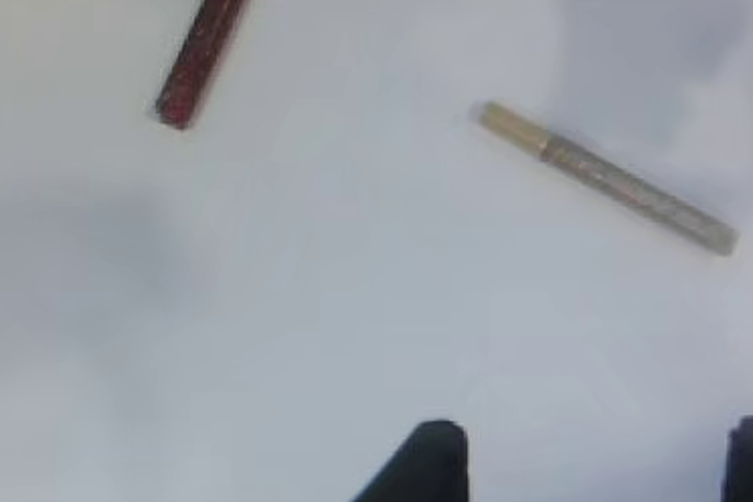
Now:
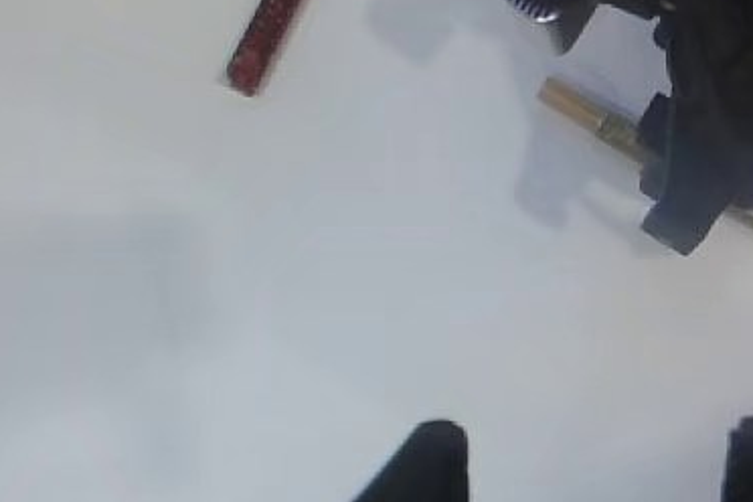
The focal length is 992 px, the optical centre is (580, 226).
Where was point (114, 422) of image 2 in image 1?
[54, 474]
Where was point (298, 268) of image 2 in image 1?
[238, 306]
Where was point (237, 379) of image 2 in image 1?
[180, 424]
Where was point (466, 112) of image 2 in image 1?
[405, 138]
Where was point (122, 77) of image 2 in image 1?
[47, 119]
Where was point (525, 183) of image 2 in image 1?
[468, 208]
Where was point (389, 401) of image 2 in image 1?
[337, 438]
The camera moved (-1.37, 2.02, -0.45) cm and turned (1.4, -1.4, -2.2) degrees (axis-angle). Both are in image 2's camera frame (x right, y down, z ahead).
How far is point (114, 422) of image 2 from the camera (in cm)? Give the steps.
In image 1: (54, 474)
Lens distortion: small
With the camera's turn undone = (54, 474) rotated by (-1.4, 1.4, 2.2) degrees = (72, 477)
Shift in y = 477 − 422 = 55 px
Pixels from centre = 477 − 226 = 251 px
Depth = (focal length × move down − pixels from centre × move ahead) ÷ shift = (992 × 2.02 − 251 × (-0.45)) ÷ 55 = (2003.84 − (-112.95)) ÷ 55 = 2116.79 ÷ 55 = 38.5 cm
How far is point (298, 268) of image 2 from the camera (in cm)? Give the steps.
In image 1: (238, 306)
Lens distortion: small
With the camera's turn undone = (238, 306) rotated by (-1.4, 1.4, 2.2) degrees = (261, 317)
Shift in y = 317 − 268 = 49 px
Pixels from centre = 317 − 226 = 91 px
Depth = (focal length × move down − pixels from centre × move ahead) ÷ shift = (992 × 2.02 − 91 × (-0.45)) ÷ 49 = (2003.84 − (-40.95)) ÷ 49 = 2044.79 ÷ 49 = 41.7 cm
